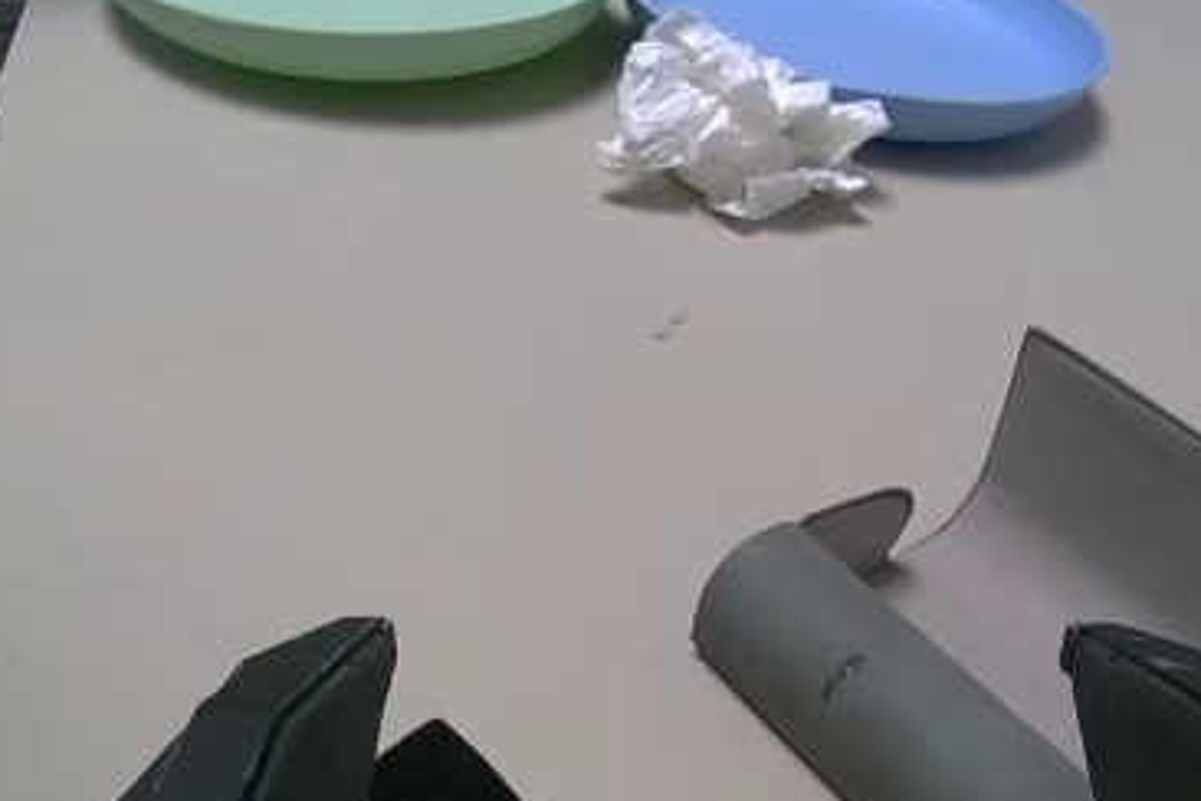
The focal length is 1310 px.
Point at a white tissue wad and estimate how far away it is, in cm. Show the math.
Location: (716, 116)
Opposite edges: (712, 206), (772, 60)
Size in the image = √((772 − 712)² + (206 − 60)²) = 158 px
True size ≈ 4.9 cm
Depth = focal length × true size / size in the image = 1310 × 4.9 / 158 = 40.6 cm
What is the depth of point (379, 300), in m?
0.34
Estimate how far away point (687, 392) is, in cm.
32.6
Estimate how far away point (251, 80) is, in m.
0.42
